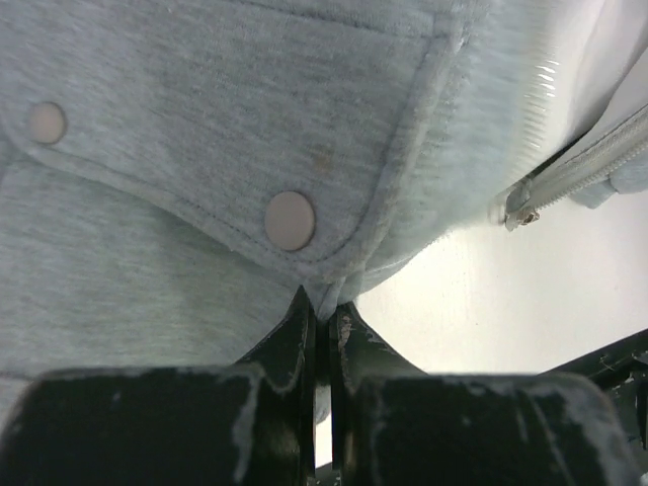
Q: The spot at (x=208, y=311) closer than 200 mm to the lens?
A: yes
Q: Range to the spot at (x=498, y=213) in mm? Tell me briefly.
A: The spot at (x=498, y=213) sits 279 mm from the camera.
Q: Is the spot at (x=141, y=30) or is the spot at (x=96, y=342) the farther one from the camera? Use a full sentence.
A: From the camera's viewpoint, the farther of the spot at (x=141, y=30) and the spot at (x=96, y=342) is the spot at (x=96, y=342).
